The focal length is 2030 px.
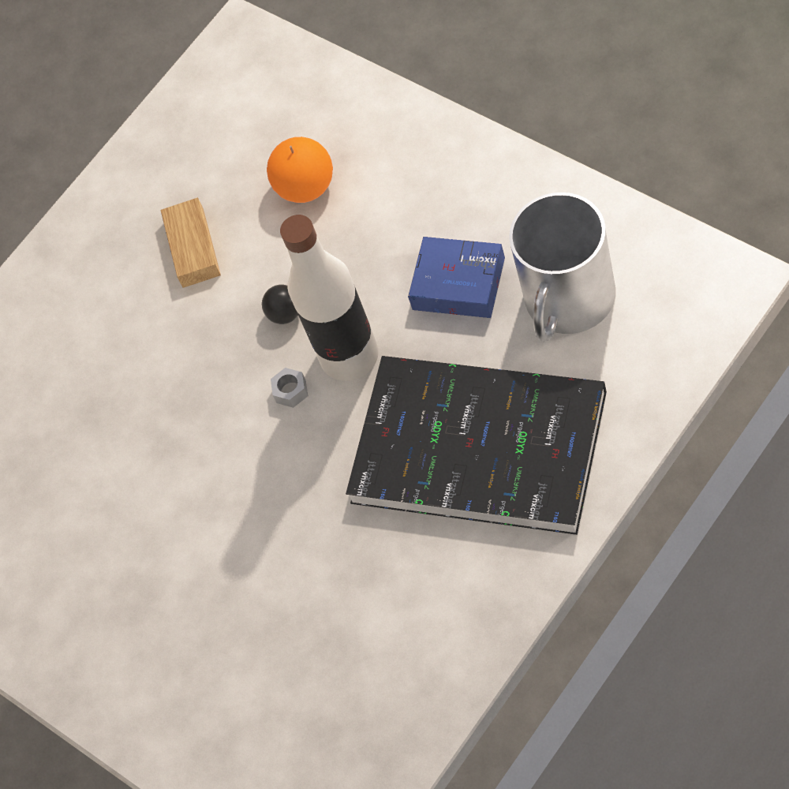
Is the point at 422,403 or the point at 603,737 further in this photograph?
the point at 422,403

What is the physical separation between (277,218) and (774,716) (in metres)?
0.71

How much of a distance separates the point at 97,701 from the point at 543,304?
0.56 meters

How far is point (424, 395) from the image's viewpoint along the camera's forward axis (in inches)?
76.76

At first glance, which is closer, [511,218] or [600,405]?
[600,405]

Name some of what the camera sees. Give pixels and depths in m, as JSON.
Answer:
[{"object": "book", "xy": [478, 444], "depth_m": 1.914}, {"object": "bottle", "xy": [327, 304], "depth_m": 1.877}]

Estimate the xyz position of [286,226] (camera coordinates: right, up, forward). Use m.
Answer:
(-0.096, 0.151, 1.817)

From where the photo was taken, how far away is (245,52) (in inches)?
87.37

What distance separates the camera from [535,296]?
193.5cm

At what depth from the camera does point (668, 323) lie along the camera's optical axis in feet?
6.44

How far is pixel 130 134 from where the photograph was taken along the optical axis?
86.42 inches

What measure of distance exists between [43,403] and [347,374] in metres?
0.32

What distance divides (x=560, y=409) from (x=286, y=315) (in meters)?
0.30

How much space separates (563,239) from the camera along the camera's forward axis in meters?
1.99

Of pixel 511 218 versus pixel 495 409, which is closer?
pixel 495 409

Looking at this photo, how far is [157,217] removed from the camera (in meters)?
2.14

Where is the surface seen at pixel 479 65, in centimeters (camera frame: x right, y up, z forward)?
(13.4, 52.0, 320.7)

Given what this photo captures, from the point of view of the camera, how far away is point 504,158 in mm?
2090
